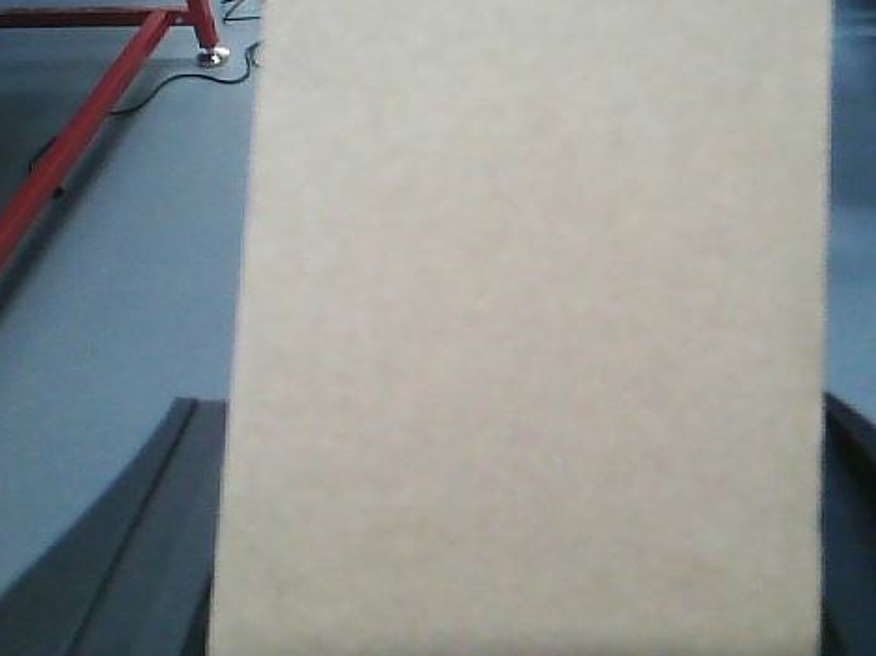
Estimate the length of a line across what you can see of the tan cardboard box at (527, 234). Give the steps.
True size ≈ 4.8 cm
Edges: (247, 229), (827, 240)
Size in pixels = √((827 − 247)² + (240 − 229)²) = 580 px
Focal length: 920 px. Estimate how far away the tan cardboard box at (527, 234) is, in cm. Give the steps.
Depth = focal length × true size ÷ size in pixels = 920 × 4.8 ÷ 580 = 7.6 cm
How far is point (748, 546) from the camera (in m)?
0.075
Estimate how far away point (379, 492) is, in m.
0.075
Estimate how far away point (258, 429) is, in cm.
7.5
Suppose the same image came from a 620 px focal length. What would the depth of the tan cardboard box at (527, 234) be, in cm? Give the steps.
Depth = focal length × true size ÷ size in pixels = 620 × 4.8 ÷ 580 = 5.1 cm
